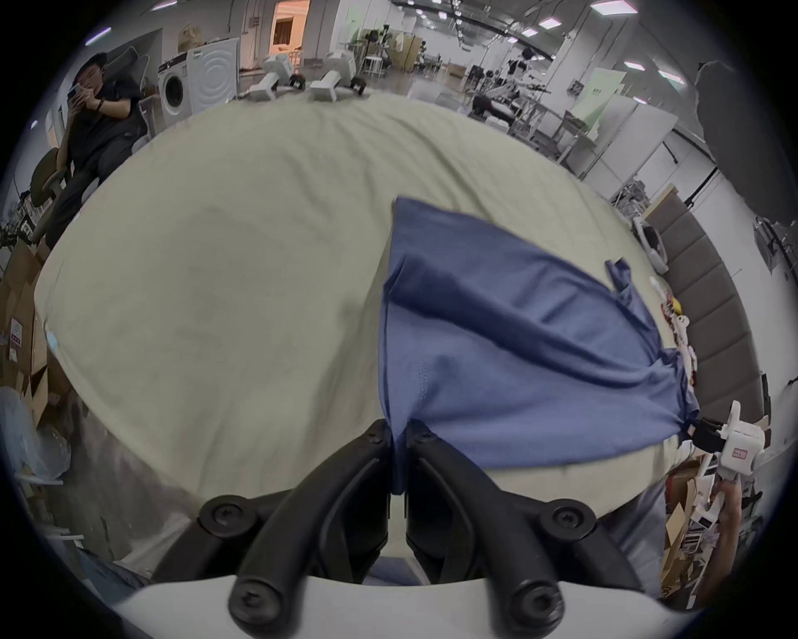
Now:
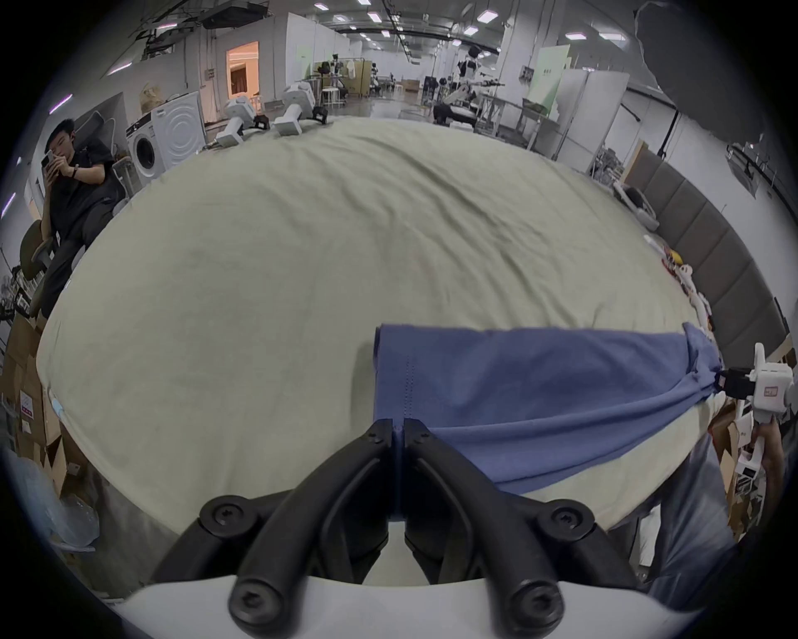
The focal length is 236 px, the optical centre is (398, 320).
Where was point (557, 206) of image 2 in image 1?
[570, 229]
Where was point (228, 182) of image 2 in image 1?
[253, 141]
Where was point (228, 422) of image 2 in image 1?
[221, 381]
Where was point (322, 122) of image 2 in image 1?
[358, 93]
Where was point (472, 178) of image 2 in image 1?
[493, 184]
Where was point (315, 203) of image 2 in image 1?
[333, 181]
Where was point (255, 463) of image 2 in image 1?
[241, 420]
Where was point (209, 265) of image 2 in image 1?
[222, 227]
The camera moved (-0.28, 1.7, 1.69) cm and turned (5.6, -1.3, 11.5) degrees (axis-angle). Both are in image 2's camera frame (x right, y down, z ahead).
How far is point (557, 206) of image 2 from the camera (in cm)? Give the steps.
Match in image 1: (570, 229)
Lens distortion: too large to triangulate
Estimated depth ≈ 39.5 cm
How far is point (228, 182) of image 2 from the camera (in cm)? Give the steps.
Match in image 1: (253, 141)
Lens distortion: too large to triangulate
Estimated depth ≈ 31.5 cm
